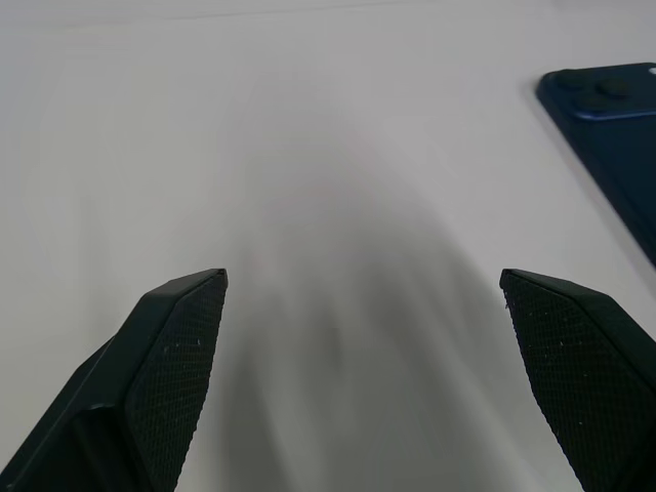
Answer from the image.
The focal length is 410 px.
**Question:** Of the surface at (x=580, y=111) and the surface at (x=461, y=412), which lies nearer to the camera?
**Answer:** surface at (x=461, y=412)

**Question:** How far away does the surface at (x=622, y=310) sit from the point where this was shot? I need it in centimetres. Just the number.
**Answer:** 7.1

**Question:** How far does the camera sit from the surface at (x=264, y=243)? I need it in centimetres. Just the number.
**Answer:** 15.7

**Question:** From this vantage point, how far off is the surface at (x=112, y=357)? I need it in centimetres. Just the number.
**Answer:** 6.1

**Question:** how far apart the surface at (x=580, y=111) and the surface at (x=112, y=357)
I need it in centimetres. Just the number.
**Answer:** 22.1

